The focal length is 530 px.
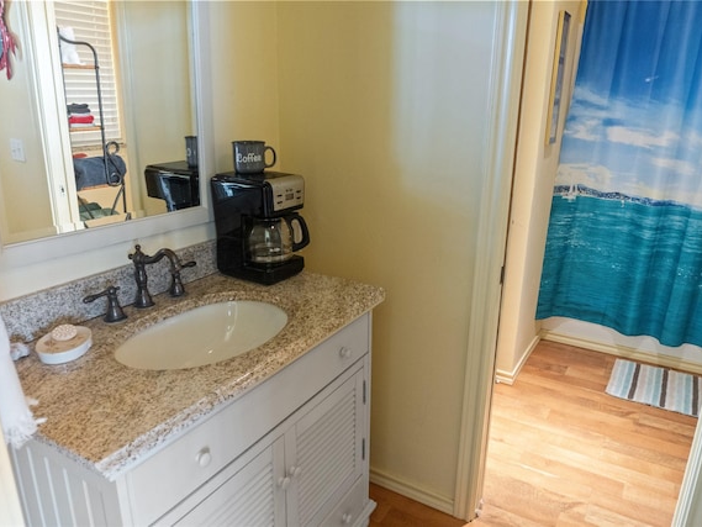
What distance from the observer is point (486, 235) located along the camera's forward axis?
1.62 metres

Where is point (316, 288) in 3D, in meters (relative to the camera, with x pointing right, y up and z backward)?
(-0.10, -0.07, -1.60)

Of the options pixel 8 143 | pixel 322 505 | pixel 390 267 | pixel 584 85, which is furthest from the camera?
pixel 584 85

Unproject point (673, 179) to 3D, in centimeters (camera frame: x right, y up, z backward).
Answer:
(169, 44, -275)

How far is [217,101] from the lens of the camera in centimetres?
166

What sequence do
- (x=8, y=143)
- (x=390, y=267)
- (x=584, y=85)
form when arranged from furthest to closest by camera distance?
(x=584, y=85), (x=390, y=267), (x=8, y=143)

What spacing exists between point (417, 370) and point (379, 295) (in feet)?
1.46

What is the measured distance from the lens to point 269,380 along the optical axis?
122 centimetres

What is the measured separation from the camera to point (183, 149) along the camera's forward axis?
1.59 meters

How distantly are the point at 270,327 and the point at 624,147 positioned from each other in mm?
2302

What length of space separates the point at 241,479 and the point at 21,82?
991 millimetres

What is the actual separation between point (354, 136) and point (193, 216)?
587 millimetres

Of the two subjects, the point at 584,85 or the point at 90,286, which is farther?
the point at 584,85

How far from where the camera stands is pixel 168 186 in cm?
156

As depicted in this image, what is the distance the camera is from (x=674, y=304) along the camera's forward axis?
287cm

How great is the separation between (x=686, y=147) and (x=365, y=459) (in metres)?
2.28

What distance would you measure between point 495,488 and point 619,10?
2388 mm

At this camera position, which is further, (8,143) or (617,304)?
(617,304)

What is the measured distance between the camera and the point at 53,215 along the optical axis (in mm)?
1272

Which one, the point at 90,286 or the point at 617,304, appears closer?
the point at 90,286

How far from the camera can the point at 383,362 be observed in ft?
6.41

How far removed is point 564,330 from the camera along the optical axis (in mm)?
3373

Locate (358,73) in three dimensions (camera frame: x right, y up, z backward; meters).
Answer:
(0.02, 0.61, -1.71)
